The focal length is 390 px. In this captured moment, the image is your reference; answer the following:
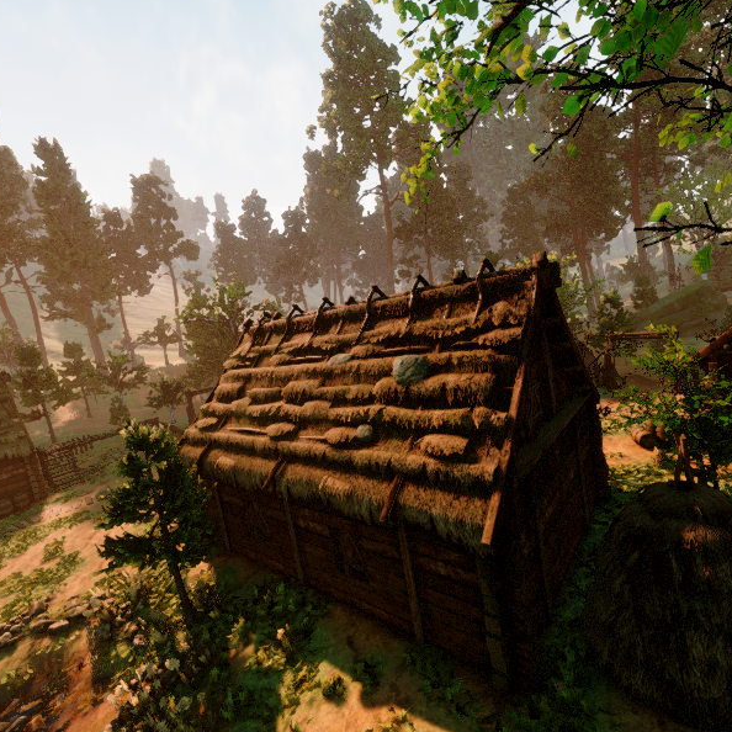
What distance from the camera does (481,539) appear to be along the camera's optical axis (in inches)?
275

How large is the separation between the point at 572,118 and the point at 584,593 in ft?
208

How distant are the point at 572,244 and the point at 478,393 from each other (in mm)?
60579

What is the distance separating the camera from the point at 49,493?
79.9 ft

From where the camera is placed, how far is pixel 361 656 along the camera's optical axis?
886cm

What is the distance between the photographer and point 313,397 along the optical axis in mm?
11664

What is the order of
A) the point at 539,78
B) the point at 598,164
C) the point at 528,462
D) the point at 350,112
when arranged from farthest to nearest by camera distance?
the point at 350,112 > the point at 598,164 > the point at 528,462 > the point at 539,78

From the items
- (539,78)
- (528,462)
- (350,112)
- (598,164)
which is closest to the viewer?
(539,78)

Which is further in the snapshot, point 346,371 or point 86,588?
point 86,588

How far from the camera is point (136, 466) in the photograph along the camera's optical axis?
10731 millimetres

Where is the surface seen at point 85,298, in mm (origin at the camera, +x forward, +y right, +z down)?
(56074, -40685, -9784)

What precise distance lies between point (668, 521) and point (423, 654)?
5.62 meters

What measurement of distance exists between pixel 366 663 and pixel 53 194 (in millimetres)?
68370

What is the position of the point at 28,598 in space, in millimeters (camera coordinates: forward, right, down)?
(14197, -12209, 8395)

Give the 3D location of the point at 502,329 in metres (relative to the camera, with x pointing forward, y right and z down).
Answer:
(8.95, 3.07, -0.83)

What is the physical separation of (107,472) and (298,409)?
2185cm

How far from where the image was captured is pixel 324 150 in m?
72.0

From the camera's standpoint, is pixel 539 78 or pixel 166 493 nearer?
pixel 539 78

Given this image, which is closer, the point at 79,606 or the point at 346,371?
the point at 346,371

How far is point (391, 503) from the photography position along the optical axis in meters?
8.03

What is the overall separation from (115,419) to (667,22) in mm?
40428

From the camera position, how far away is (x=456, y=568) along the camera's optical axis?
26.1 ft

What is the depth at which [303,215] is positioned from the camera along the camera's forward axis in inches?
2692
